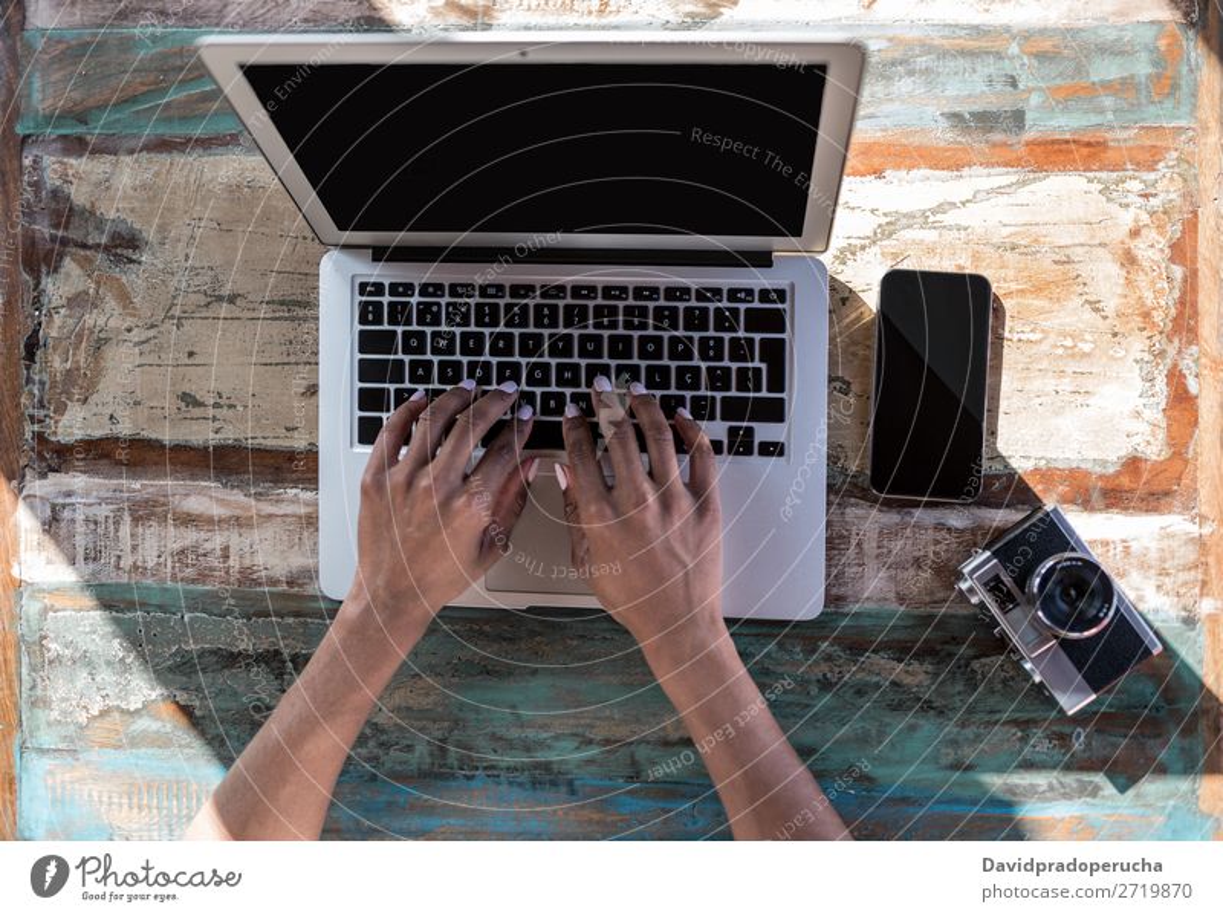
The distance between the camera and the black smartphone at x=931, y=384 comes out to 72.9cm.
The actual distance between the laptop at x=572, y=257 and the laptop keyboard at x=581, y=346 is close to 5.4cm.
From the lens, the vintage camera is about 70.6cm away.
